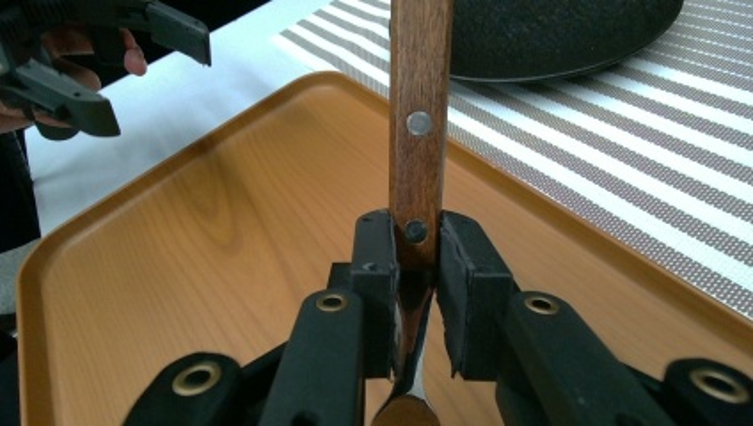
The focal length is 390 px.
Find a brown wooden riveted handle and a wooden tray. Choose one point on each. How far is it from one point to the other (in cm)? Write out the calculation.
Brown wooden riveted handle: at (421, 59), depth ≈ 8.4 cm
Wooden tray: at (178, 272), depth ≈ 24.0 cm
Gap in the image plane ≈ 15.0 cm
Depth gap = 24.0 - 8.4 = 15.6 cm
Distance = sqrt(gap in the image plane^2 + depth gap^2) = sqrt(15.0^2 + 15.6^2) = 21.6 cm
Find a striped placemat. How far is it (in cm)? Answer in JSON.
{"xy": [626, 137], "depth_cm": 22.4}
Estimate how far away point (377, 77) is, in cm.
32.2
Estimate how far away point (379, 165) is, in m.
0.254
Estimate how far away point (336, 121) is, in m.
0.293
